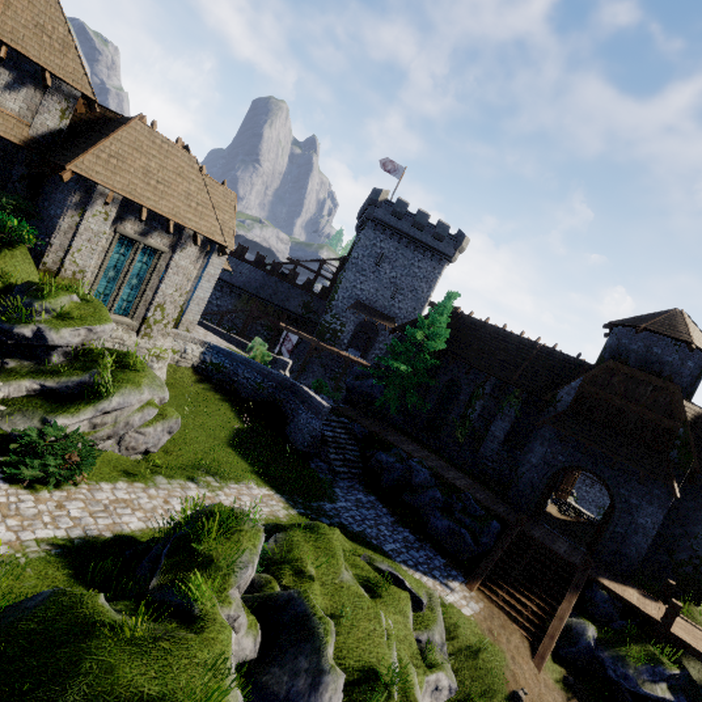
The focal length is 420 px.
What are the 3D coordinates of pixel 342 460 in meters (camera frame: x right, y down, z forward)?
(-0.37, 5.59, 21.68)

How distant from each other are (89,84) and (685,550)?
3383 centimetres

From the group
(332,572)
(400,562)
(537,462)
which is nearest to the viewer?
(332,572)

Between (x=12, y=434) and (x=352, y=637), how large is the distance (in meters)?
10.0

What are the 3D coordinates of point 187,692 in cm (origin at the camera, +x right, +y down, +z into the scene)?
(-219, 461, 587)

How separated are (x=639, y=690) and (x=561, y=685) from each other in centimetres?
269

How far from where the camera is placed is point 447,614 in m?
14.0

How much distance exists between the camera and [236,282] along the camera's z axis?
45083mm

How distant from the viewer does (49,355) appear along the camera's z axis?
12.9m

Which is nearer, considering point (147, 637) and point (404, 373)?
point (147, 637)

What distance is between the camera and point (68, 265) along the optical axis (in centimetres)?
1683

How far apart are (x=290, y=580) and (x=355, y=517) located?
6815 mm

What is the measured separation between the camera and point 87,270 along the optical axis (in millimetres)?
17352

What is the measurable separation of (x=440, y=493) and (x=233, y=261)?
33991mm

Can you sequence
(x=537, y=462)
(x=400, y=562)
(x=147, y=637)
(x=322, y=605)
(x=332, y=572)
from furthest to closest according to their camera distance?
(x=537, y=462) > (x=400, y=562) > (x=332, y=572) > (x=322, y=605) > (x=147, y=637)

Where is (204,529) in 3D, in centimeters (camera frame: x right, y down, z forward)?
(-306, 376, 907)

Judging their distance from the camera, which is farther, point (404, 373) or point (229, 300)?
point (229, 300)

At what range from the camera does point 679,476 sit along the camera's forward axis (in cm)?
1809

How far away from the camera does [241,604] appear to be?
9.03m

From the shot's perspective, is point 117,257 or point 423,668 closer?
point 423,668

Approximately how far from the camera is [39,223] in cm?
1725

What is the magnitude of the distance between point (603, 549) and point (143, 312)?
23967mm

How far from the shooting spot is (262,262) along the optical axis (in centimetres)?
4608
